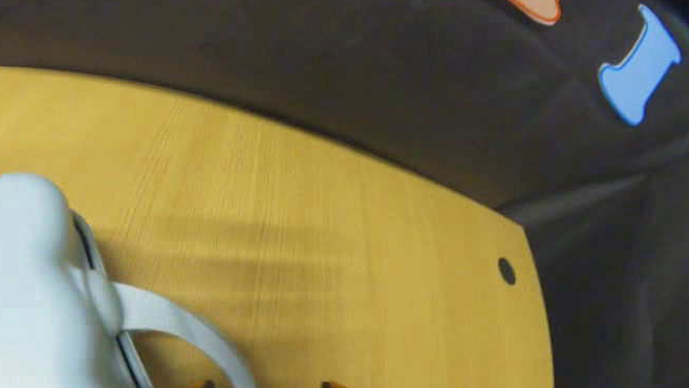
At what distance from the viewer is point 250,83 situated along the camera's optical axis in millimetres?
373

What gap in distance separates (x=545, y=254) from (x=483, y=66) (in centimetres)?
63.5

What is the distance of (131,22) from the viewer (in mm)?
270

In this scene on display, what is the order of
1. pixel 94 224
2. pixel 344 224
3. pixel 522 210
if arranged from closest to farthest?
pixel 94 224 → pixel 344 224 → pixel 522 210

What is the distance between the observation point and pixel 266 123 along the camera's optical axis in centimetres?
42.7

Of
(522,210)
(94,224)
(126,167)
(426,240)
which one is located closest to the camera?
(94,224)

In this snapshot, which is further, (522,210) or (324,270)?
(522,210)

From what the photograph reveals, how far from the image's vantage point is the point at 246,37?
12.46 inches

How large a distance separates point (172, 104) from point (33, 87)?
8.06 inches

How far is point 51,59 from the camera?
0.278m

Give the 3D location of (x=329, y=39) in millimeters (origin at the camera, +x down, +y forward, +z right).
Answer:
(-190, 328, -6)

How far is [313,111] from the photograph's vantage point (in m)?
0.418

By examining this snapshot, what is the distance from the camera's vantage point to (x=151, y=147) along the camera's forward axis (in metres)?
0.316

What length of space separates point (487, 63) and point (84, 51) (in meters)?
0.474

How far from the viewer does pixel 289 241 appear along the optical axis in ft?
1.087

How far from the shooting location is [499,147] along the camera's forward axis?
0.461m

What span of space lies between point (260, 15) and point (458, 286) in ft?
1.462

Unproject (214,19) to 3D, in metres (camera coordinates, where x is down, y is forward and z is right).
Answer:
(-0.216, 0.291, -0.118)

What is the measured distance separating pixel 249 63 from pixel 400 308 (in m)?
0.356

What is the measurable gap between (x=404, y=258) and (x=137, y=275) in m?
0.303

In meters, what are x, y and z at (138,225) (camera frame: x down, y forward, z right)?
(0.026, 0.254, -0.179)

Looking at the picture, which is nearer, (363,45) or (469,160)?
(363,45)

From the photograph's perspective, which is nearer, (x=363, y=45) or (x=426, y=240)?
(x=363, y=45)
